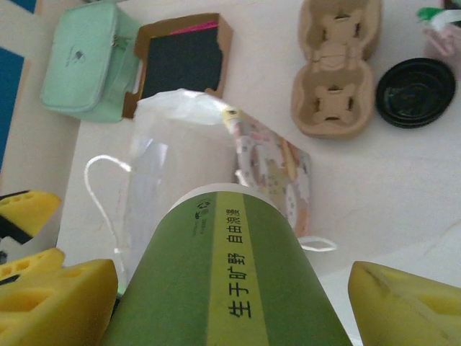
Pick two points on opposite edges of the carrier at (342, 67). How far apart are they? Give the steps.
Actual size ≈ 8.8 cm
Edge pixels: (305, 65), (371, 70)
Size in the image = √((371 - 305)² + (70 - 65)²) = 66 px
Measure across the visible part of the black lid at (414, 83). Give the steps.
Actual size ≈ 9.2 cm
Edge pixels: (413, 58), (418, 127)
Size in the image = √((418 - 413)² + (127 - 58)²) = 69 px
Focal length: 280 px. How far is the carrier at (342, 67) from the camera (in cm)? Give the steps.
Depth = focal length × actual size / size in the image = 280 × 8.8 / 66 = 37.3 cm
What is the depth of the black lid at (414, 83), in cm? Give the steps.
Depth = focal length × actual size / size in the image = 280 × 9.2 / 69 = 37.3 cm
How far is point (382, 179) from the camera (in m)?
0.410
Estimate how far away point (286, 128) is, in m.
0.488
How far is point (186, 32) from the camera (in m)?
0.592
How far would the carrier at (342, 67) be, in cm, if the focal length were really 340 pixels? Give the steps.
Depth = focal length × actual size / size in the image = 340 × 8.8 / 66 = 45.3 cm
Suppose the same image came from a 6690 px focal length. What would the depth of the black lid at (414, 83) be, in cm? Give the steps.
Depth = focal length × actual size / size in the image = 6690 × 9.2 / 69 = 892.0 cm
